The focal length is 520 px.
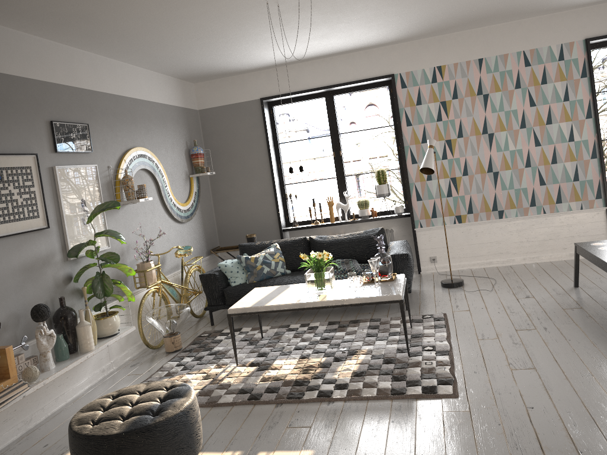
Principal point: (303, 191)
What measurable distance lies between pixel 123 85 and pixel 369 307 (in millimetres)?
3559

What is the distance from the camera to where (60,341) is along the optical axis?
157 inches

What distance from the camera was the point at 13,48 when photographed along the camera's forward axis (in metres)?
4.14

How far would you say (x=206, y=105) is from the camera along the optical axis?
7.41m

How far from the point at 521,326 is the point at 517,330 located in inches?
4.7

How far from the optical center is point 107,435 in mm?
2744

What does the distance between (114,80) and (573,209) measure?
18.2 feet

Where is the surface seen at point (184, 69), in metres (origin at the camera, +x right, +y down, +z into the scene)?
(-1.46, -1.50, 6.43)

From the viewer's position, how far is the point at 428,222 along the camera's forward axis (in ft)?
22.4

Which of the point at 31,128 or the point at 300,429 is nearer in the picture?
the point at 300,429

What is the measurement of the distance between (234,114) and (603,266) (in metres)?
4.86

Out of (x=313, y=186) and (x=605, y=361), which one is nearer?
(x=605, y=361)

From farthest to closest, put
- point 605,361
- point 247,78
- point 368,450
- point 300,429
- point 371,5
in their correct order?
point 247,78 → point 371,5 → point 605,361 → point 300,429 → point 368,450

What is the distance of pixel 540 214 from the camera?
651cm

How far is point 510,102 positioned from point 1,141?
5521 millimetres

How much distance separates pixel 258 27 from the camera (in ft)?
16.7

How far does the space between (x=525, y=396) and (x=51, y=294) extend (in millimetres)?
3539

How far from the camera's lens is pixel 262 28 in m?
5.15

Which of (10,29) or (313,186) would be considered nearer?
(10,29)

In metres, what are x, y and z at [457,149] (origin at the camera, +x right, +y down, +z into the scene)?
(1.96, -0.54, 6.69)

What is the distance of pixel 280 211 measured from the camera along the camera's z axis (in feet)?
23.9

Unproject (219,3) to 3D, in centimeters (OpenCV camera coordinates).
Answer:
(-69, -153, 427)

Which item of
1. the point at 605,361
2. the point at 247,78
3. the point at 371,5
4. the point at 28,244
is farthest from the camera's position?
the point at 247,78
